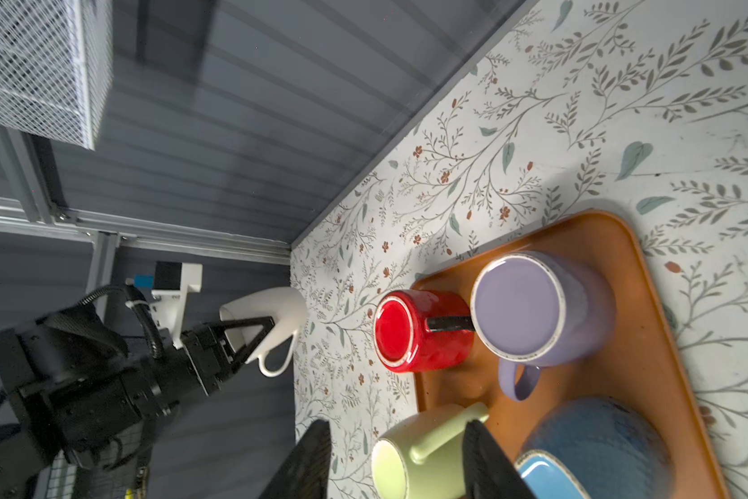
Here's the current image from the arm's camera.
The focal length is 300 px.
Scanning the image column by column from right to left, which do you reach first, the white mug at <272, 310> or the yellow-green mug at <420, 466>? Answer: the yellow-green mug
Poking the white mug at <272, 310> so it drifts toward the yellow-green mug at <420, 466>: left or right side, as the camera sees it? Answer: left
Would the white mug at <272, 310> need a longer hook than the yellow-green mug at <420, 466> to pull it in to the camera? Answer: yes
